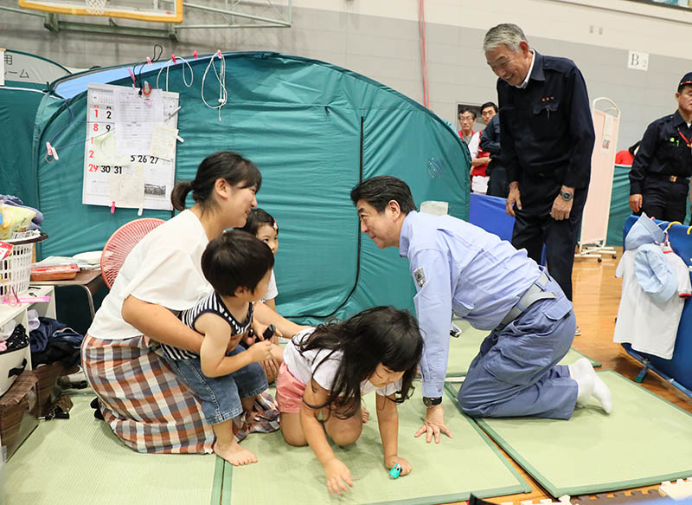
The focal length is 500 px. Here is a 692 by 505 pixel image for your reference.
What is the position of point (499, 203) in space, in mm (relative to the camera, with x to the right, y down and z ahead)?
(1098, -347, 3598)

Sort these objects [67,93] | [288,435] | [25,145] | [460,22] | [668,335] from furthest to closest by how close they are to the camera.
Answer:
[460,22] → [25,145] → [67,93] → [668,335] → [288,435]

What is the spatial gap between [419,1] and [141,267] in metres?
5.42

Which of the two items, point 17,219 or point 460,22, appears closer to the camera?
point 17,219

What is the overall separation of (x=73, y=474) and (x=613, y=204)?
650 cm

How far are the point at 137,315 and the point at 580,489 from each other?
1399 mm

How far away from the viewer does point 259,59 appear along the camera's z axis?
269 cm

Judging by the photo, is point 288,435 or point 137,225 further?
point 137,225

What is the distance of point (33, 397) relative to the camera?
1722mm

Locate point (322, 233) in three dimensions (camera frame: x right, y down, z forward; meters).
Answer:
(-0.14, -0.11, 2.90)

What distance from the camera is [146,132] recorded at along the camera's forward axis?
2.61 m

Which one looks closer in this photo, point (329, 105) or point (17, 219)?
point (17, 219)

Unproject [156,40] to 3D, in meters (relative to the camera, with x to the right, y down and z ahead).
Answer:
(-1.98, -2.21, 5.24)

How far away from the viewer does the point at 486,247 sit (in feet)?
6.00

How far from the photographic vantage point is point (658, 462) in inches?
64.7

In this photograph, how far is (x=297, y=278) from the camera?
2.91 metres

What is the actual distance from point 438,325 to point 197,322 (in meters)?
0.77

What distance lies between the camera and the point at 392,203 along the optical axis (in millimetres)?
1748

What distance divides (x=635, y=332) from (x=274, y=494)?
1.75 m

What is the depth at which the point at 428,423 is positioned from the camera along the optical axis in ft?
5.81

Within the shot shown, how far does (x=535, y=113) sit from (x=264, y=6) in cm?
399

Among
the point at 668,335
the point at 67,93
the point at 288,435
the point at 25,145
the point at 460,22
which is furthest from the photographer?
the point at 460,22

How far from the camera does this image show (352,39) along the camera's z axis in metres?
5.69
